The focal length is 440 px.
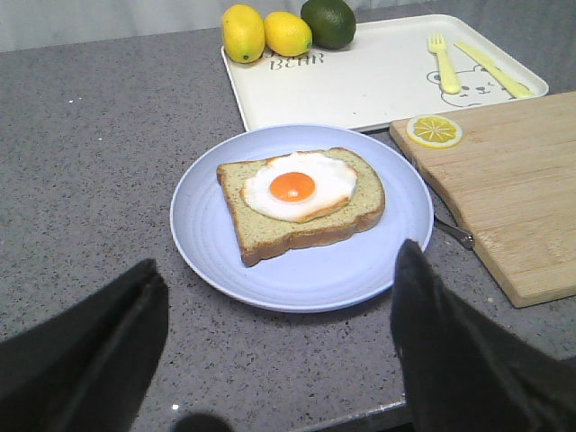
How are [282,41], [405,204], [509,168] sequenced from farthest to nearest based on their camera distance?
1. [282,41]
2. [509,168]
3. [405,204]

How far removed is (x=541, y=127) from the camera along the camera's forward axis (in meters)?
0.48

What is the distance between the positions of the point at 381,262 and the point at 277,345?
4.34 inches

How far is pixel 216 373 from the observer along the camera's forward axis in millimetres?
305

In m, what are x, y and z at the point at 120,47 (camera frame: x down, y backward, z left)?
(-0.230, -0.686, 0.260)

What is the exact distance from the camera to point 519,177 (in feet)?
1.38

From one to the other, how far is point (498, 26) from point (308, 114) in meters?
0.40

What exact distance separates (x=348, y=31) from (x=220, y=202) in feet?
1.15

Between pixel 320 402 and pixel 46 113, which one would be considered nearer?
pixel 320 402

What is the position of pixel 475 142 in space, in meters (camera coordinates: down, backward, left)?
(-0.055, -0.461, -0.194)

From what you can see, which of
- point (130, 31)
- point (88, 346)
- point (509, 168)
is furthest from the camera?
point (130, 31)

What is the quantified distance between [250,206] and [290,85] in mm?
255

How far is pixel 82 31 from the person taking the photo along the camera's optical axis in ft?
2.26

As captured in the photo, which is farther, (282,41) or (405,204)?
(282,41)

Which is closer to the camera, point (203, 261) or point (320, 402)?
point (320, 402)

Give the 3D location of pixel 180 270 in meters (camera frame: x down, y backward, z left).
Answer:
(0.063, -0.371, 0.091)

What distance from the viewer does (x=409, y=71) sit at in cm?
60.4

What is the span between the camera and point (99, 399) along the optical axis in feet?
0.26

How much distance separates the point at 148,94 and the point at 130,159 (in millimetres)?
139

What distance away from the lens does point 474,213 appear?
15.21 inches

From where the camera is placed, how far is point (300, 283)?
0.35 metres

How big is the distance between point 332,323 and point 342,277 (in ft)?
0.14

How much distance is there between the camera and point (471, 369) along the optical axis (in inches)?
3.10
